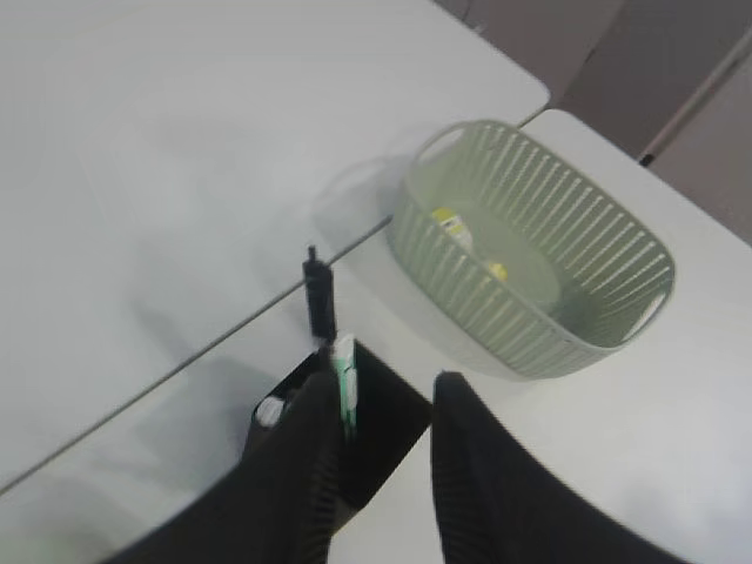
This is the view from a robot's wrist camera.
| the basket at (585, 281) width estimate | 212 millimetres |
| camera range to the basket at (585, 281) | 534 millimetres |
